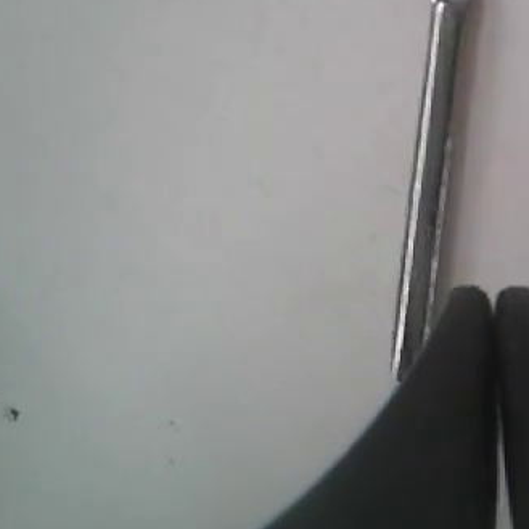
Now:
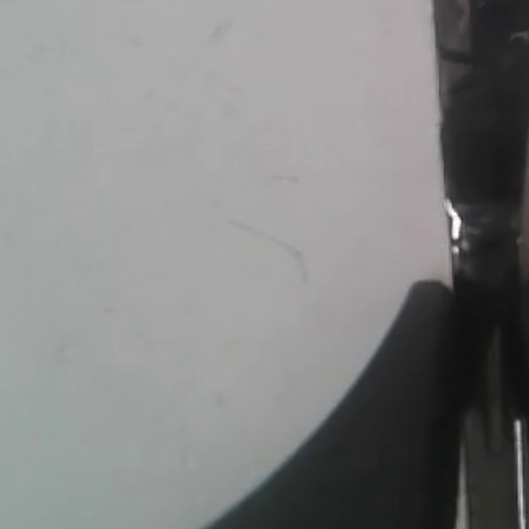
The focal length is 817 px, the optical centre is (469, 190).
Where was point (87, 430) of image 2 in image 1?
[275, 108]
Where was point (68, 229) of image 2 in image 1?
out of view
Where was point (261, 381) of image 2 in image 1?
[362, 77]
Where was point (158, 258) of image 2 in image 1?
[316, 4]
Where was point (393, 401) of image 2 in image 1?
on the gripper
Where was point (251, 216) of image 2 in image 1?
out of view
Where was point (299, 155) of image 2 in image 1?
out of view
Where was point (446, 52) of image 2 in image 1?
out of view
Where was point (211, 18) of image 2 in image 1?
out of view
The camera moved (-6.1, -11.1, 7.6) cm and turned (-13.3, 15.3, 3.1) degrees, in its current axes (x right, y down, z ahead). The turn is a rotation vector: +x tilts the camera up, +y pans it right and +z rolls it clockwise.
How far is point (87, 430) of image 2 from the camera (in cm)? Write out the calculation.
Match in image 1: (275, 108)
Lens distortion: too large to triangulate
Estimated depth ≈ 13.4 cm
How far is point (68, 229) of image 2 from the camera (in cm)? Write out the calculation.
Match in image 1: out of view, so can't triangulate
Estimated depth ≈ 12.3 cm
